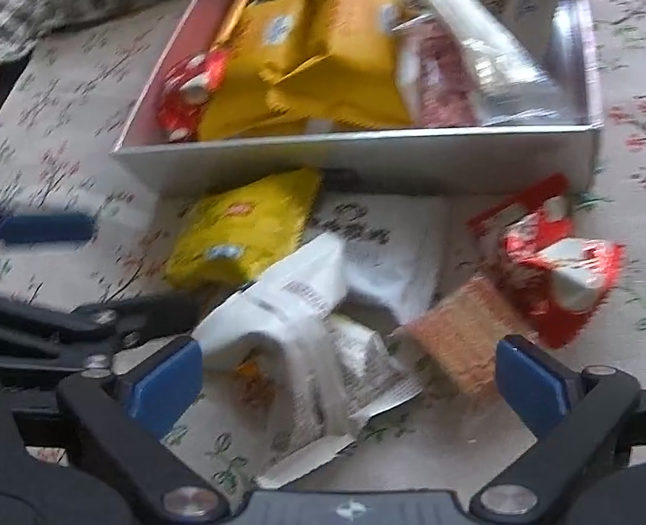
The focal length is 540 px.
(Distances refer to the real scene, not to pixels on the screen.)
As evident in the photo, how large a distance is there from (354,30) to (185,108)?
0.11 m

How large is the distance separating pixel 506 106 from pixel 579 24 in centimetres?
6.6

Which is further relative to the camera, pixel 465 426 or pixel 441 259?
pixel 441 259

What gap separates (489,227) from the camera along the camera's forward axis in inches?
9.10

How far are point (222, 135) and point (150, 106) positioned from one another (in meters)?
0.06

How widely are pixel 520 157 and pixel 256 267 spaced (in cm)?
12.2

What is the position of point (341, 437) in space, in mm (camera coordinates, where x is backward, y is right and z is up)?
(-205, 7, -69)

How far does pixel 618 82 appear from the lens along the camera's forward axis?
0.809 ft

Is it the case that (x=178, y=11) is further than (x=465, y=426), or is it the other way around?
(x=178, y=11)

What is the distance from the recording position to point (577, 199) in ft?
0.75

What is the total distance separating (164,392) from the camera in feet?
0.36

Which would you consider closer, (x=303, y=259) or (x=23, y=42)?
(x=303, y=259)

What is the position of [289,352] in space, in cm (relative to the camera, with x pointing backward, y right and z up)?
(-18.3, -1.2, -3.1)

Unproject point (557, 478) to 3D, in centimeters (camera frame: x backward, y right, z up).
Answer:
(-6.1, 3.0, -2.9)

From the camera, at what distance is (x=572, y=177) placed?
0.22m

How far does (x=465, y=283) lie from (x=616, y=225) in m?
0.07

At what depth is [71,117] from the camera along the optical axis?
0.40m

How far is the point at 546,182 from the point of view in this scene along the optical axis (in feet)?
0.68

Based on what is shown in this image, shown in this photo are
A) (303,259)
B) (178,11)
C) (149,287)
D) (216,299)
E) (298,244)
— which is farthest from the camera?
(178,11)

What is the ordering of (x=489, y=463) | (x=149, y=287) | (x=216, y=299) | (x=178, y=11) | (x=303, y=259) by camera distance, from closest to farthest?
(x=489, y=463), (x=303, y=259), (x=216, y=299), (x=149, y=287), (x=178, y=11)

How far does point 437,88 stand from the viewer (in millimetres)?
247

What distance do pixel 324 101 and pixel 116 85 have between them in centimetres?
22.8

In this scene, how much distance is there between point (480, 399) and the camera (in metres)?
0.19
